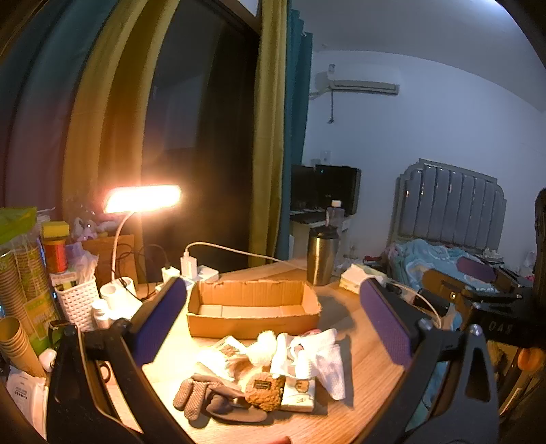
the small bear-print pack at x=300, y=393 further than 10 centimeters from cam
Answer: Yes.
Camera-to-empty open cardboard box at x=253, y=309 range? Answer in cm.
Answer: 46.4 centimeters.
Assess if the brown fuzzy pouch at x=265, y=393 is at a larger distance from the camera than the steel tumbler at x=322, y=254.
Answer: No.
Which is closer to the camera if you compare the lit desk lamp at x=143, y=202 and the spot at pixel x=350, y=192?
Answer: The lit desk lamp at x=143, y=202.
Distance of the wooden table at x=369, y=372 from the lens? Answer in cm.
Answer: 27.1 centimeters.
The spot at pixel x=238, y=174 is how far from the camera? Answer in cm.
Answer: 115.4 centimeters.
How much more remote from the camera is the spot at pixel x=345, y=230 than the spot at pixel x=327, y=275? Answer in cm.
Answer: 142.1 centimeters.
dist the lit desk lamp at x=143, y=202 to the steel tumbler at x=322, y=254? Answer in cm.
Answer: 46.0 centimeters.
